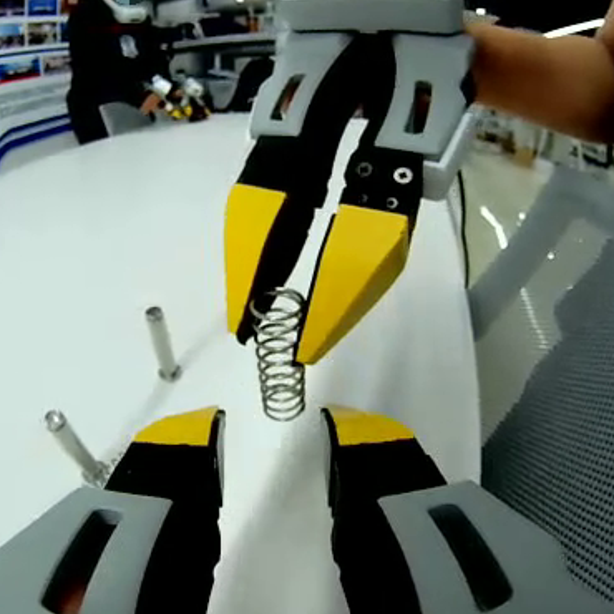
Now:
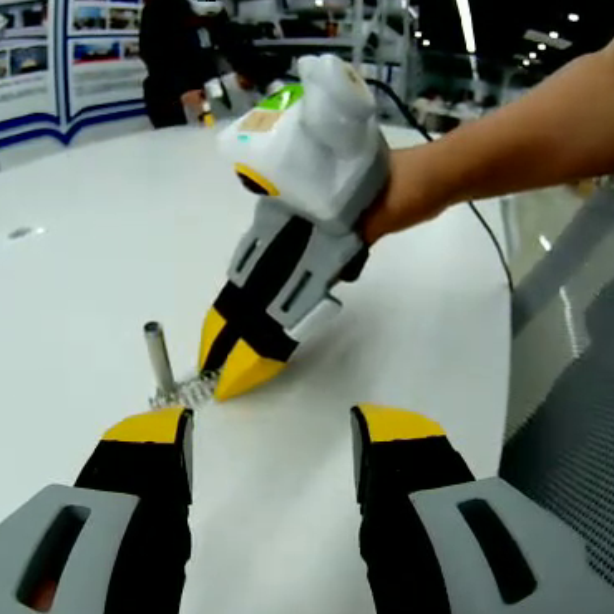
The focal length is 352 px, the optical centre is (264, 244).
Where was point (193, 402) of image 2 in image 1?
hidden
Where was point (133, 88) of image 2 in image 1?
[55, 104]
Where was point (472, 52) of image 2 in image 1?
hidden
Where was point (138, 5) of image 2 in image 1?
[57, 17]
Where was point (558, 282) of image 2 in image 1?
[521, 280]
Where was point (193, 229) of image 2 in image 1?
[111, 261]
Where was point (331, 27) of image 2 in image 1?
[252, 22]
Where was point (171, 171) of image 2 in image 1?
[90, 193]
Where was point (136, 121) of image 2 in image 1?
[61, 139]
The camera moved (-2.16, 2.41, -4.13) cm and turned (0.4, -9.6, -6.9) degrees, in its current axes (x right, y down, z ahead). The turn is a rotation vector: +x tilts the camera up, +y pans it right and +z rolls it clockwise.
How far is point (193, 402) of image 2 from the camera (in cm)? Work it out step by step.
Same point in image 1: hidden, so can't triangulate
Depth by eye ≈ 20.9 cm
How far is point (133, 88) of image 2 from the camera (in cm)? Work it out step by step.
Same point in image 1: (55, 104)
Lens distortion: too large to triangulate
Depth by eye ≈ 234.1 cm
